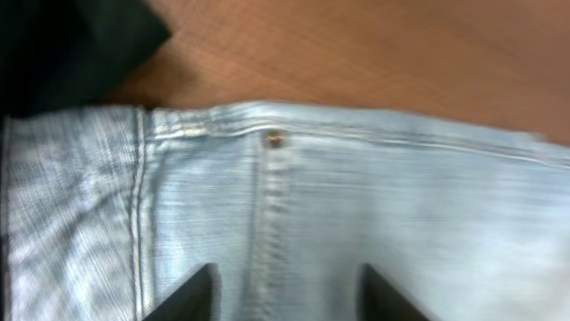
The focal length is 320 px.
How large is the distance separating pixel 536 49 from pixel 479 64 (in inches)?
2.30

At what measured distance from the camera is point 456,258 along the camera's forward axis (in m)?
0.179

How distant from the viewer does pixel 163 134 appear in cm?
14.0

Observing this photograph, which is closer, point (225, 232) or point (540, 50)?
point (225, 232)

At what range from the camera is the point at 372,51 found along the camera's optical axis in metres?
0.181

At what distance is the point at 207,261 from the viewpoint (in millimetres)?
138

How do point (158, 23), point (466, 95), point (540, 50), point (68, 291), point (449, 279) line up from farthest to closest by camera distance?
point (540, 50) → point (466, 95) → point (449, 279) → point (158, 23) → point (68, 291)

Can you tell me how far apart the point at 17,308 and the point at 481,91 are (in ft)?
0.845

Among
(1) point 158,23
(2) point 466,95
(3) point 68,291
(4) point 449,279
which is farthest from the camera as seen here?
(2) point 466,95

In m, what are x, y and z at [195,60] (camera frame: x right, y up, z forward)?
(-0.042, 0.046, 0.150)

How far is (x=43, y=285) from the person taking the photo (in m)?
0.120

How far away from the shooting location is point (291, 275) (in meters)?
0.149

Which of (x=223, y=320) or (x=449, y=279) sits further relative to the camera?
(x=449, y=279)

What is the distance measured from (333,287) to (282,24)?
0.440 feet

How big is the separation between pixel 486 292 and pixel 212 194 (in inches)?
6.64

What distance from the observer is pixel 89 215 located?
12.7 cm

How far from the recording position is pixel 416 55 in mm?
190

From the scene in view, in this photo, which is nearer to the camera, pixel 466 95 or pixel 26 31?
pixel 26 31

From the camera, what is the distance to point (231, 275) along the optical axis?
140mm

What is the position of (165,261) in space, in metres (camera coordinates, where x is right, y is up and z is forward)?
(-0.050, -0.042, 0.134)

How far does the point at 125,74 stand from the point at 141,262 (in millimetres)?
79

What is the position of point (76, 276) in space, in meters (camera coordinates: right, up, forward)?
(-0.080, -0.045, 0.124)

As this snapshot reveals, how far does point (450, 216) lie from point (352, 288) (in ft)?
0.238
